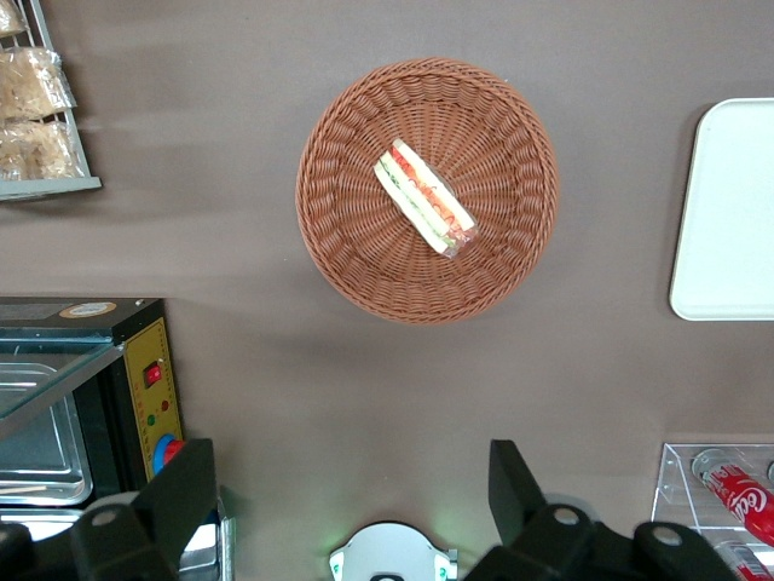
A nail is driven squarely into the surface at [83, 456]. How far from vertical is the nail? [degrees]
20
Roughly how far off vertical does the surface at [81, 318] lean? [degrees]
2
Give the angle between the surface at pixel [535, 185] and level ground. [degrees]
62
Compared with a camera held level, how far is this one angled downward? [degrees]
74
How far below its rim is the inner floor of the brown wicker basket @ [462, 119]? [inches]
1.7
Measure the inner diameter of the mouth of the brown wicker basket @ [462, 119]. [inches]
10.8
